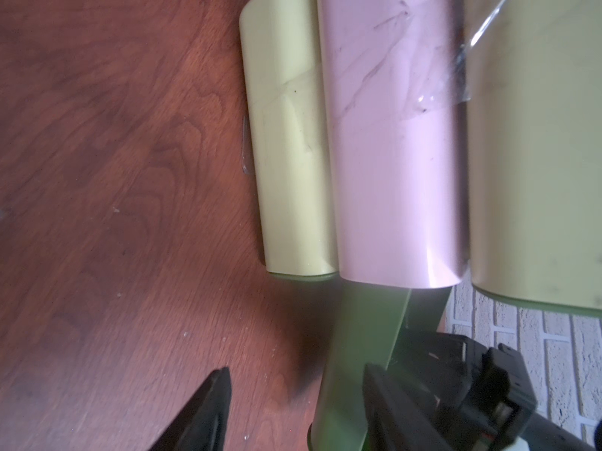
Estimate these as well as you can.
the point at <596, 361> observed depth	510 mm.
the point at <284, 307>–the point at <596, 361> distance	698 mm.
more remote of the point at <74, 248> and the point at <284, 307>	The point at <284, 307>.
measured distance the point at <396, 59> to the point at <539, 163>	71 mm.
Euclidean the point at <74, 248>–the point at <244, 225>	108 mm.
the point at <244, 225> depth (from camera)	212 mm.
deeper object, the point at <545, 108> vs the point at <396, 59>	The point at <396, 59>.
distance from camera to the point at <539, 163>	91 mm.
